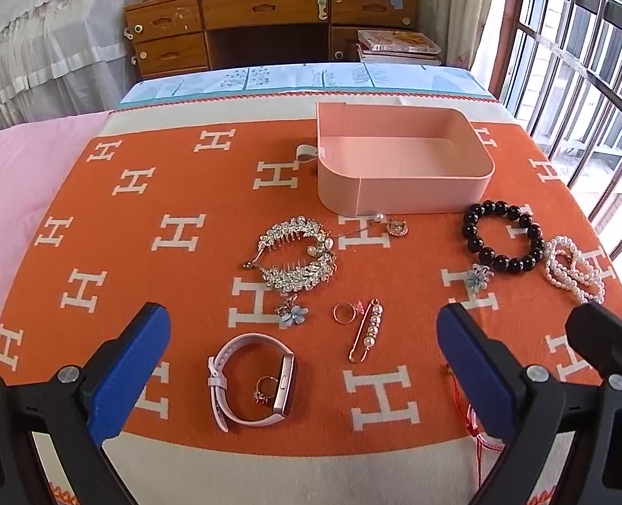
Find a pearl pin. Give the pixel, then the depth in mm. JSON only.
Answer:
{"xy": [367, 330], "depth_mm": 235}

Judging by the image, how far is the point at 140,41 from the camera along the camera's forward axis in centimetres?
100.7

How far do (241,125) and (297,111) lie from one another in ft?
0.257

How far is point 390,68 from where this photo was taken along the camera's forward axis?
50.6cm

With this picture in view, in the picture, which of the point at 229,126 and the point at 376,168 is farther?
the point at 229,126

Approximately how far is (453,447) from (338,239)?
0.195 m

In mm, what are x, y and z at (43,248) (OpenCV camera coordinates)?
(-299, 8, 278)

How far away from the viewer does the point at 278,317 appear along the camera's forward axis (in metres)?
0.244

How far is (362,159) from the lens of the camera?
346 mm

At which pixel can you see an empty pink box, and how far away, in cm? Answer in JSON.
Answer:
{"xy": [404, 162], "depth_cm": 34.3}

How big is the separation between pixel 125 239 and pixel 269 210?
0.148 m

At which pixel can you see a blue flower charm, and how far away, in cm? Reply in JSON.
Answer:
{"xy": [477, 278], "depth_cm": 24.5}

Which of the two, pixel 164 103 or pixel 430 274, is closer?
pixel 430 274

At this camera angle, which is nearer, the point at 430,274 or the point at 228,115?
the point at 430,274

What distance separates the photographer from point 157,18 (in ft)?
3.073

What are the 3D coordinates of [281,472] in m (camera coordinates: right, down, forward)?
(-0.018, 0.145, 0.177)

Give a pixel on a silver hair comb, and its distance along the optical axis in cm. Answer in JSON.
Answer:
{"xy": [297, 255], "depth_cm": 27.6}

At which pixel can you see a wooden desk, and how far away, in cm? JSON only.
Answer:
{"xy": [270, 21], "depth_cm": 99.0}

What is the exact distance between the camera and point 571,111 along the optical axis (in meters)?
0.586

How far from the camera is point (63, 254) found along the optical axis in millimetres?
275

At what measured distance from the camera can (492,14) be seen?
574mm

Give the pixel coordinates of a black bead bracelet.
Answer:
[503,237]

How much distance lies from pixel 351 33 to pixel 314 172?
3.336 feet
